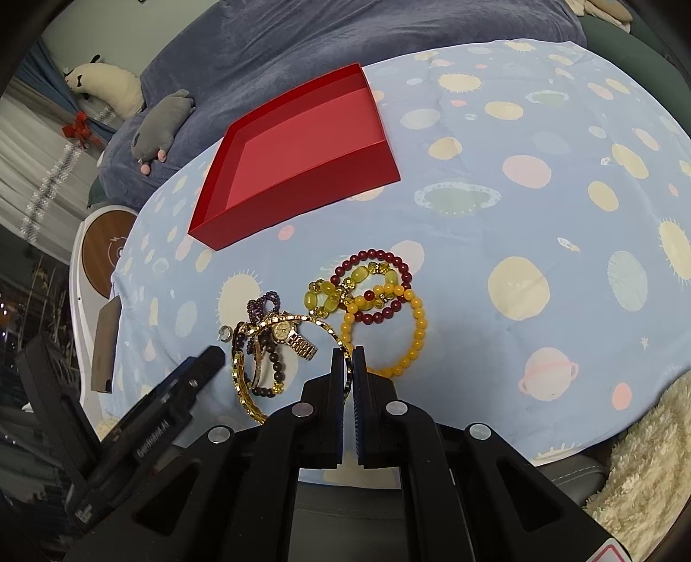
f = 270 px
Input: Is the gold watch seen at (286, 333) at a shallower depth than the spot at pixel (549, 279)? Write 1 for yes and 0 for no.
Output: 0
Input: Is the spot at pixel (136, 304) at a shallower depth than the spot at pixel (308, 367)? Write 1 for yes and 0 for no.
Output: 0
Input: Is the spot at pixel (185, 145) at a shallower depth than the spot at pixel (504, 246)? Write 1 for yes and 0 for no.
Output: 0
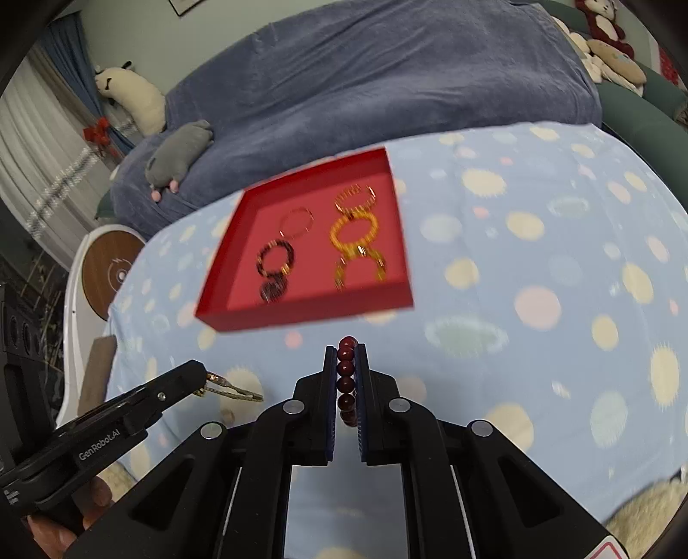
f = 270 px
Input: Is the spot at pixel (173, 95) at a shallower depth than the spot at pixel (382, 425)? Write 1 for yes and 0 for no.
Output: 0
Input: Is the spot at pixel (385, 404) at a shallower depth than the spot at pixel (436, 118)? Write 1 for yes and 0 for no.
Output: 1
Input: Is the spot at pixel (413, 108) at a shallower depth than the spot at pixel (459, 329)? Write 1 for yes and 0 for no.
Output: 0
